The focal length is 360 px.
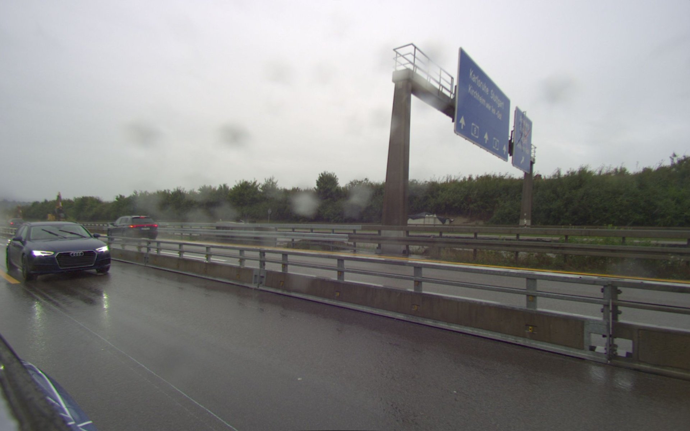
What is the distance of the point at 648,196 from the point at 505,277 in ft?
91.9

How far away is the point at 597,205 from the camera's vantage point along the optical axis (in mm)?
29982

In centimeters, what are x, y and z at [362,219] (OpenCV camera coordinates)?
(293, 74, 4684)

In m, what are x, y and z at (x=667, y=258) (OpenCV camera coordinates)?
(8.04, 1.04, 8.80)

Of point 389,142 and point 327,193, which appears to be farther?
point 327,193

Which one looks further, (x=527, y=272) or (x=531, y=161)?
(x=531, y=161)

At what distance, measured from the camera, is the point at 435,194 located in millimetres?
42054

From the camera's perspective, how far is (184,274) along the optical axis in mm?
9581

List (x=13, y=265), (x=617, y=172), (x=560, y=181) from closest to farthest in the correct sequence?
(x=13, y=265) < (x=560, y=181) < (x=617, y=172)

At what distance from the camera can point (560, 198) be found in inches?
1277

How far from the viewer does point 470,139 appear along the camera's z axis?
1963 centimetres

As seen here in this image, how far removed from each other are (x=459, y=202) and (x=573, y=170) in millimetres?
11050

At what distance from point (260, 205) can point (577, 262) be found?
183ft

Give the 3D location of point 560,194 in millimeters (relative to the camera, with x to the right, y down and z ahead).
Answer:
(20035, -1715, 32534)

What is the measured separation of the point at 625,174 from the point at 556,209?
10.2 metres

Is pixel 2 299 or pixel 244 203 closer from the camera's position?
pixel 2 299

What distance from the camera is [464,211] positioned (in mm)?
40053

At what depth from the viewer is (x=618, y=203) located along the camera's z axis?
95.5ft

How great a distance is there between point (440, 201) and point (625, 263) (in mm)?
32664

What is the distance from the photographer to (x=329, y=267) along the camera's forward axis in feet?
35.1

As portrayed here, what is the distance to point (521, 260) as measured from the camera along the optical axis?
1118 cm

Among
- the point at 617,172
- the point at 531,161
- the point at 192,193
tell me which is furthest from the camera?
the point at 192,193

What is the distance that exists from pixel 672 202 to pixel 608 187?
4.23m
